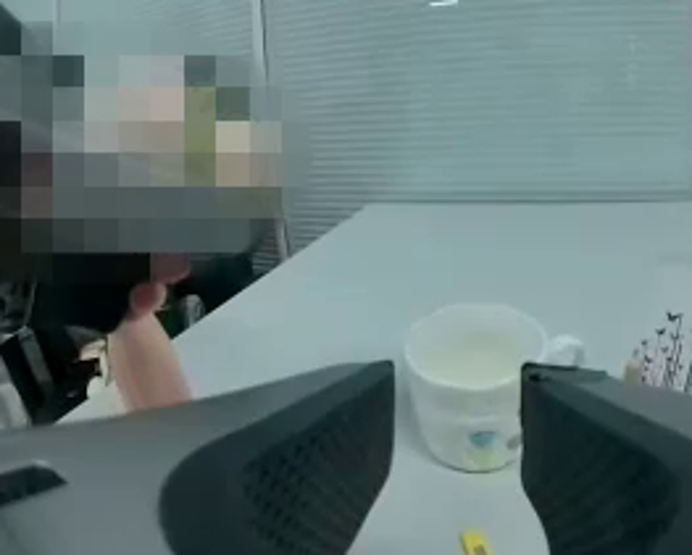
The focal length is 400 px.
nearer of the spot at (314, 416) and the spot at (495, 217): The spot at (314, 416).
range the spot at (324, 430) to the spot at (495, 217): 0.780 m.
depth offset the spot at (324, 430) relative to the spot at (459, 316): -0.230 m.
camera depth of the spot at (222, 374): 0.440 m.
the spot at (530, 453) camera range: 0.106 m.
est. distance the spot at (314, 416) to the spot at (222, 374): 0.382 m.
